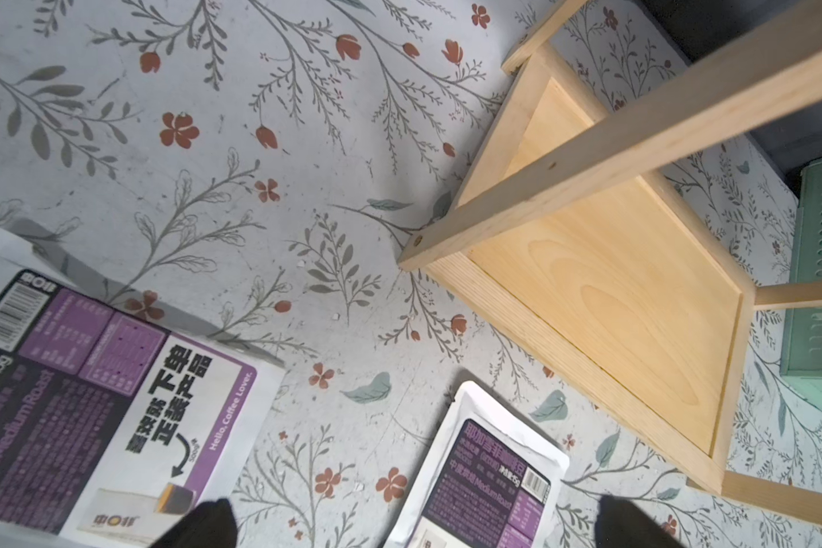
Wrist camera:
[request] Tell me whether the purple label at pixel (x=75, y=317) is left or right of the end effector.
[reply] left
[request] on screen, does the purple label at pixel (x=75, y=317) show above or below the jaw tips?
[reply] above
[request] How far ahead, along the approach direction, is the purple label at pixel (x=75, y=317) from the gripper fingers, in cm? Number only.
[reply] 6.5
